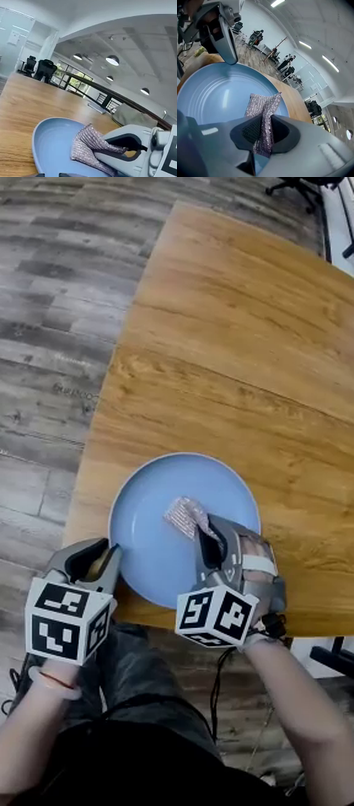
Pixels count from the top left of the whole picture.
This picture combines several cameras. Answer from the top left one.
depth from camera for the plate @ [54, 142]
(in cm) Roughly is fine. 17 centimetres.
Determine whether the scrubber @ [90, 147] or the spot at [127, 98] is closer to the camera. The scrubber @ [90, 147].
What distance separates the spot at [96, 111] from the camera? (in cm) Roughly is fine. 84 centimetres.
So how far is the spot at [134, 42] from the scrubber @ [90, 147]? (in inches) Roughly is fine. 203 inches.
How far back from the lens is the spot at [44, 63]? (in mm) 2573 millimetres.
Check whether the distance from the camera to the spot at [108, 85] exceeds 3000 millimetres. Yes.
